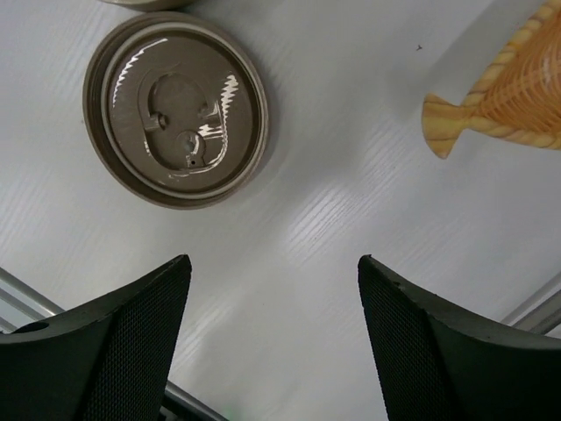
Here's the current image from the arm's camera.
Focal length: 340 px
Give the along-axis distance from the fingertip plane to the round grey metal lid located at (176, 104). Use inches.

roughly 4.4in

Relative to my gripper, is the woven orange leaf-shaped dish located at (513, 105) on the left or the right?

right

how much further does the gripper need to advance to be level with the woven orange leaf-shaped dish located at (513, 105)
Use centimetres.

roughly 7.7cm

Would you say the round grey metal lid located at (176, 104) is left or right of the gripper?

left

